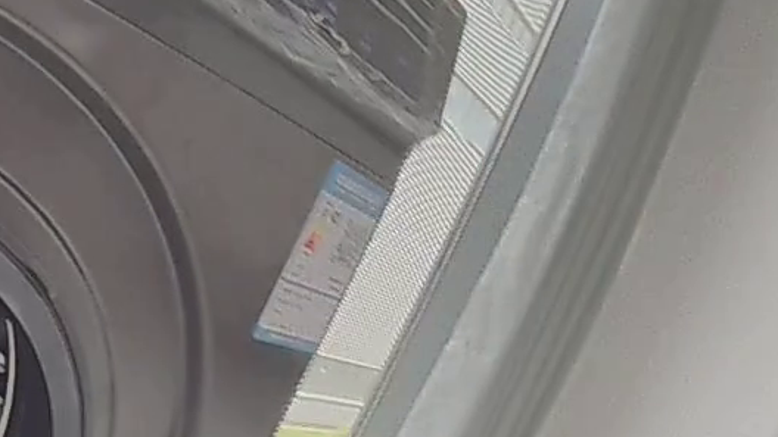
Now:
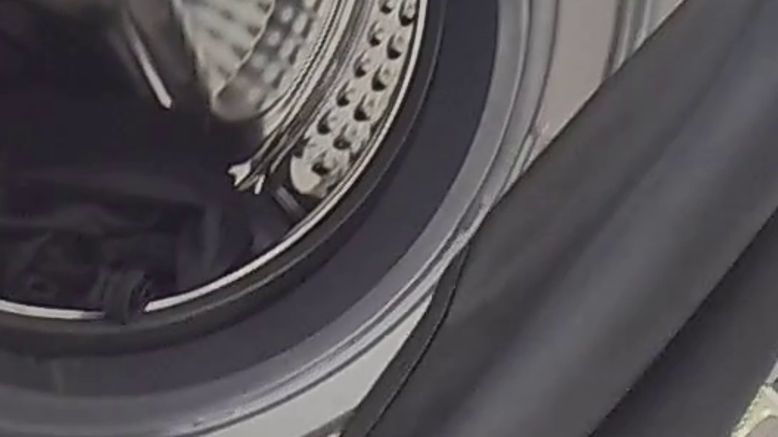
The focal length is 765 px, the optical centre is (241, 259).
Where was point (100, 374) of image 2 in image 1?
out of view
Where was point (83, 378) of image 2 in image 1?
out of view
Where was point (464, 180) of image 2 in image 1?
out of view
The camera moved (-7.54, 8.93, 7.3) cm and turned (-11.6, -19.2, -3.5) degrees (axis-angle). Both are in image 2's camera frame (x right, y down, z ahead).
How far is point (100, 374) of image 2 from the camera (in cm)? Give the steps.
Same point in image 1: out of view, so can't triangulate
Estimated depth ≈ 36.3 cm
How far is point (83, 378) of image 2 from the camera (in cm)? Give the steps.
Same point in image 1: out of view, so can't triangulate
Estimated depth ≈ 35.3 cm
